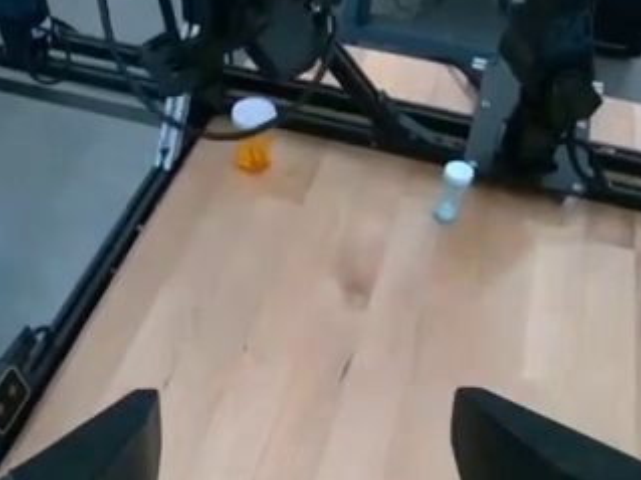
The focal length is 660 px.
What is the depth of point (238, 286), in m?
0.62
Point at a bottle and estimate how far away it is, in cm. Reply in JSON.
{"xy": [459, 171], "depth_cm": 62.5}
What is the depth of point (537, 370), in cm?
56.6
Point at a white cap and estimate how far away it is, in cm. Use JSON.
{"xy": [252, 109], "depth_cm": 67.0}
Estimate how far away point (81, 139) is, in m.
2.03
